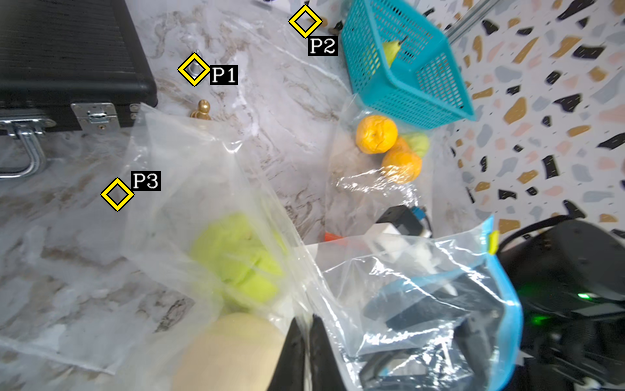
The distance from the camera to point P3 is 22.0 cm.
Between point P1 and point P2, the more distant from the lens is point P2.
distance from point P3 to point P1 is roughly 17.7 cm
